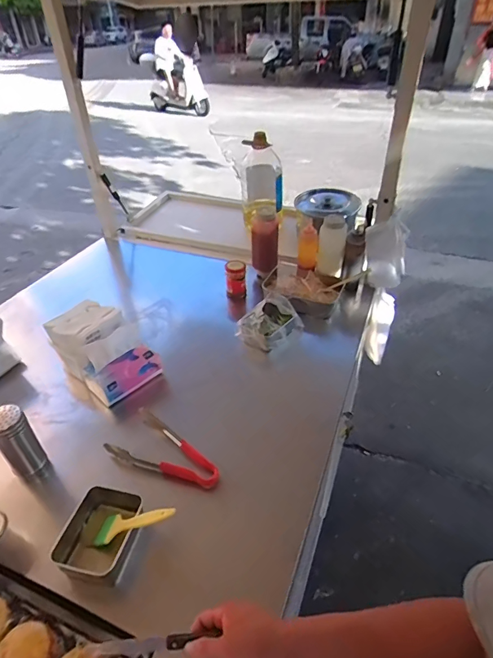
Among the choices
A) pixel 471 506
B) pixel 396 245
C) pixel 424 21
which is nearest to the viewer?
pixel 424 21

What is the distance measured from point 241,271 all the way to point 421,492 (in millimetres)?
1221

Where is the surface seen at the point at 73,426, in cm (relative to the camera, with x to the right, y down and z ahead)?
(-37.4, 21.0, 86.7)

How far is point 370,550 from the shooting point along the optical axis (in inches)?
58.53

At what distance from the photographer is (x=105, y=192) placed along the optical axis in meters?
1.473

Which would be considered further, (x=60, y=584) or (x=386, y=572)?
(x=386, y=572)

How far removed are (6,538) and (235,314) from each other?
2.575 ft

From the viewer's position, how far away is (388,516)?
159.5 centimetres

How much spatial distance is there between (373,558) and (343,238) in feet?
3.760

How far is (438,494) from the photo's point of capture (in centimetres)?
165.4

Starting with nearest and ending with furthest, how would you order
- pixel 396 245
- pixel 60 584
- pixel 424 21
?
pixel 60 584 → pixel 424 21 → pixel 396 245

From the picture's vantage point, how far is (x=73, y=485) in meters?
0.843

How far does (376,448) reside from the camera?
1.800m

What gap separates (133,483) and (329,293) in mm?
698

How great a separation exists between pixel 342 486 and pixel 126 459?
115.8cm

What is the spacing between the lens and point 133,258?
1.690 meters

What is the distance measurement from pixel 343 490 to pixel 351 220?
3.552 feet

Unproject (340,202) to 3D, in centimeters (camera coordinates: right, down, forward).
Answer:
(31.6, -42.4, 134.4)

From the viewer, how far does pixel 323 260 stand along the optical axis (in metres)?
1.206

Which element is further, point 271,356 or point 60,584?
point 271,356

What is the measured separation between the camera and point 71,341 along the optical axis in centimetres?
95.6

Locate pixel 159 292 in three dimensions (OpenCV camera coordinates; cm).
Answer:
(-37.6, -15.7, 173.0)
